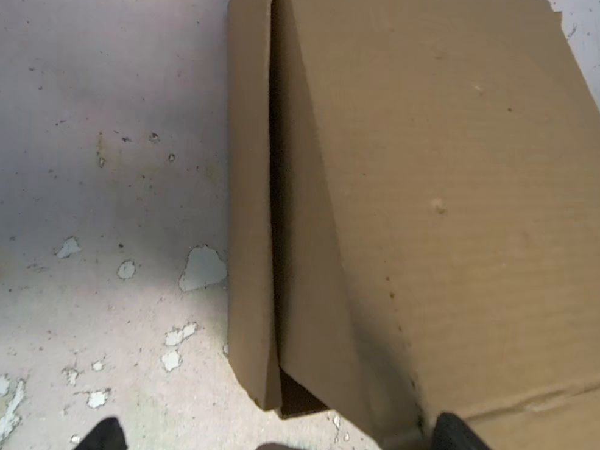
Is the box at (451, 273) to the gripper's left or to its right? Should be right.
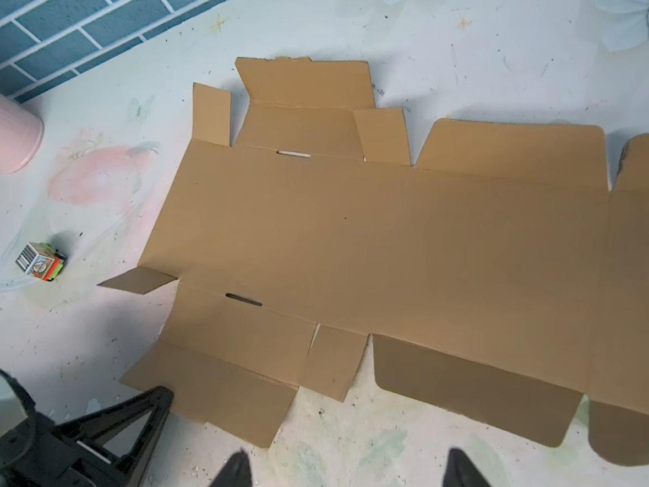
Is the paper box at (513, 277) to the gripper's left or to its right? Should be right.
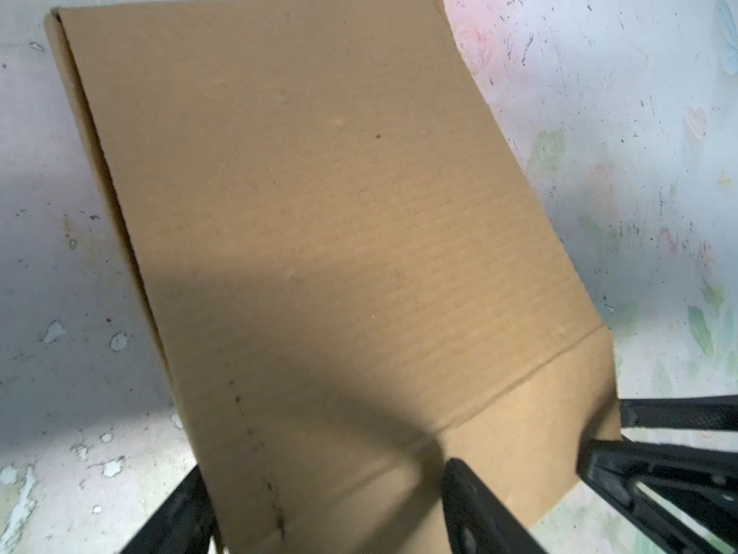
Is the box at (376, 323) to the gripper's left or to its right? Should be right.
